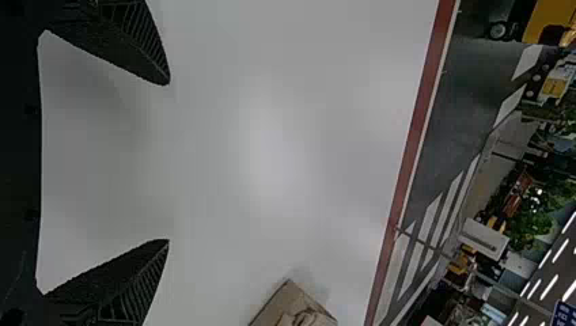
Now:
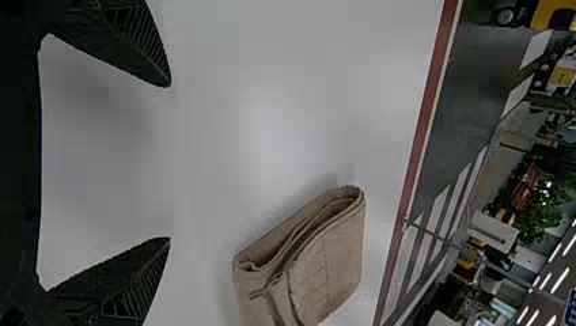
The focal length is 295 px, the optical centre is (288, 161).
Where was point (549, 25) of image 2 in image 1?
[539, 40]
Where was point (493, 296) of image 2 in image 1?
[484, 302]
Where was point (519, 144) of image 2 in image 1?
[511, 153]
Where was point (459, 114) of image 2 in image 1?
[452, 124]
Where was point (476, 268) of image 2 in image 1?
[467, 274]
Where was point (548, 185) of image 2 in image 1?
[539, 192]
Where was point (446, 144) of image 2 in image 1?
[439, 153]
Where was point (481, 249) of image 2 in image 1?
[472, 255]
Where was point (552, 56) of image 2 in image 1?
[543, 67]
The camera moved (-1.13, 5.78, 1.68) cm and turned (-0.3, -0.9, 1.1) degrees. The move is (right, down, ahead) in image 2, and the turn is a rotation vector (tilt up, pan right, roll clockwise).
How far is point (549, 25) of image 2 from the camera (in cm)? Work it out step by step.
Match in image 1: (539, 40)
Lens distortion: small
Without the rotation = (539, 40) rotated by (0.3, 0.9, -1.1) degrees = (545, 32)
Shift in y = 32 − 25 = 7 px, too small to triangulate
Estimated depth ≈ 289.9 cm
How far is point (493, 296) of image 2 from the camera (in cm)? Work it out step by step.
Match in image 1: (484, 302)
Lens distortion: small
Without the rotation = (484, 302) rotated by (0.3, 0.9, -1.1) degrees = (493, 298)
Shift in y = 298 − 296 = 2 px, too small to triangulate
Estimated depth ≈ 831.0 cm
